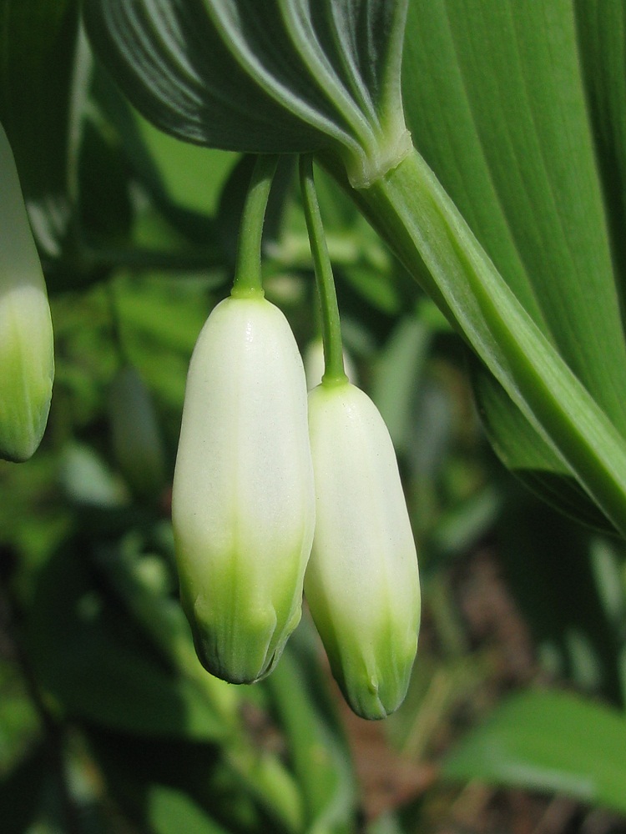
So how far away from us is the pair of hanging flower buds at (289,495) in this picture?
about 6.3 centimeters
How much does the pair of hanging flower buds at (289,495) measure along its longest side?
about 2.7 centimeters
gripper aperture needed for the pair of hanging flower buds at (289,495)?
about 1.1 centimeters
